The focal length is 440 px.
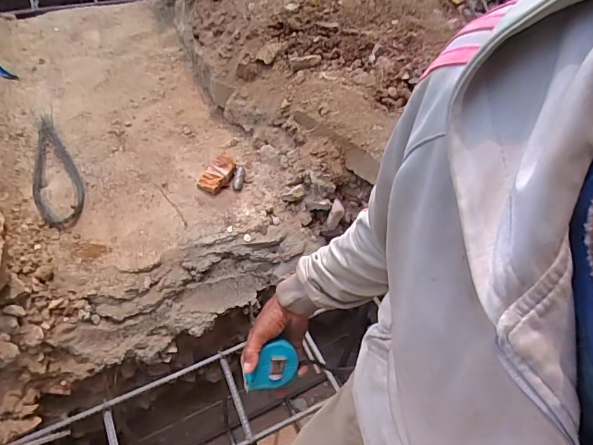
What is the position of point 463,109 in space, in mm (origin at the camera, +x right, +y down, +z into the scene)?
(85, -57, 222)

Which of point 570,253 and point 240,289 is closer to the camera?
point 570,253

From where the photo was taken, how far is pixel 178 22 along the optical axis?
1.586m

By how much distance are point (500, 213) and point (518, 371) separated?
0.075 m

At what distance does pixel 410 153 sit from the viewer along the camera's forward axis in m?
0.282

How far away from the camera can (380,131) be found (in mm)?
1045

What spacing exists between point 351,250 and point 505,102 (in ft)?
1.183

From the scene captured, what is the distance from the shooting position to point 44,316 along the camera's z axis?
2.904 feet

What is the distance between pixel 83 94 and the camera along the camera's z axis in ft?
4.390

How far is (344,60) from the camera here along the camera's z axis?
1.211 meters

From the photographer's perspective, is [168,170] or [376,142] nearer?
[376,142]

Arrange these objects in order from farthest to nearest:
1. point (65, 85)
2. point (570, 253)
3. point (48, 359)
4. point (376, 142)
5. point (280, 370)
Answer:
point (65, 85), point (376, 142), point (48, 359), point (280, 370), point (570, 253)

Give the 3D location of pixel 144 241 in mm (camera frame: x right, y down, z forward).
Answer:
(-342, 42, 991)

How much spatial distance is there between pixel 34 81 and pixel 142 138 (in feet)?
1.575

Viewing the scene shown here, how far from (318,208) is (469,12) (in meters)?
0.739

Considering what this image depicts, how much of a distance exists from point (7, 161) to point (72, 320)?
461 mm

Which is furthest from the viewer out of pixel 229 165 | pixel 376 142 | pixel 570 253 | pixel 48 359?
pixel 229 165

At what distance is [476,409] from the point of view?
0.265 metres

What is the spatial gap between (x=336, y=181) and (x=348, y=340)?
616 millimetres

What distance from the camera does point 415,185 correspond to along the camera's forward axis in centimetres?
28.0

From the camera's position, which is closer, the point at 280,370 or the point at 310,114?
the point at 280,370

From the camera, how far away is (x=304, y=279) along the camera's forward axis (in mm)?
628

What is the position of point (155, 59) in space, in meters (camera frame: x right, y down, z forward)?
(-0.495, -0.573, 1.541)
